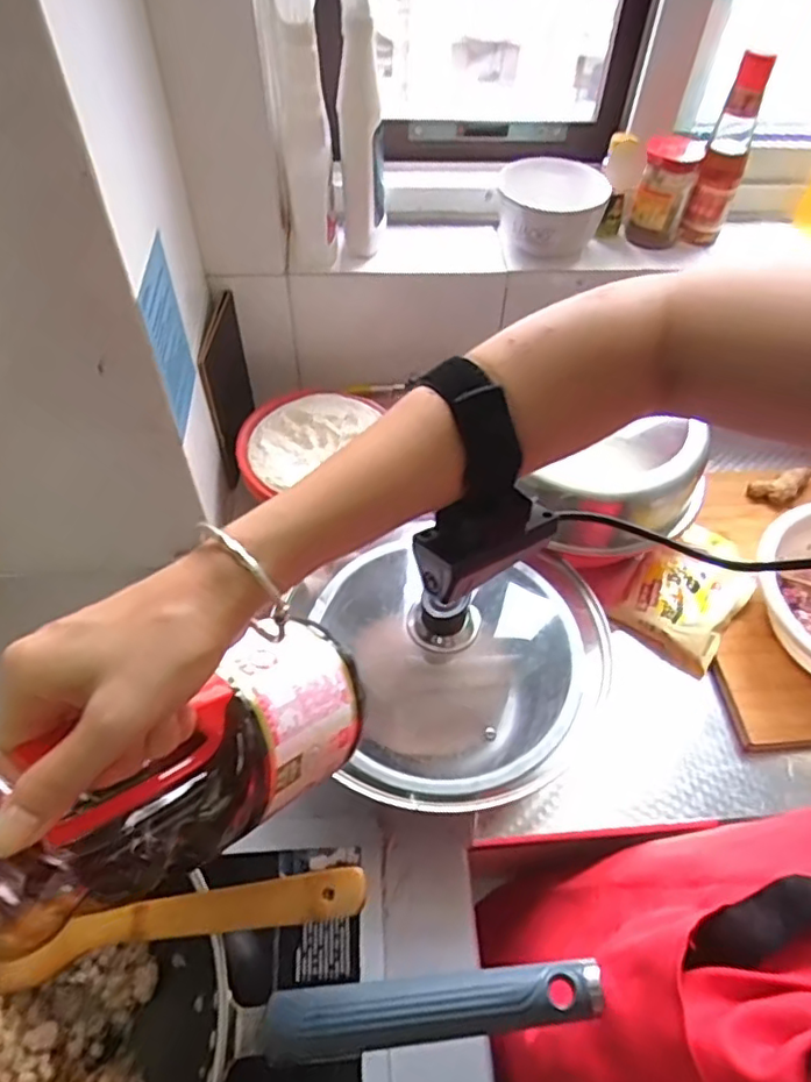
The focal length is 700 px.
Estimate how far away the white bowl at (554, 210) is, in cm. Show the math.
Edges: (496, 192), (611, 192)
True size ≈ 13.1 cm
Apparent size = 611 - 496 = 115 px
Depth = focal length · true size / apparent size = 700 · 13.1 / 115 = 79.7 cm
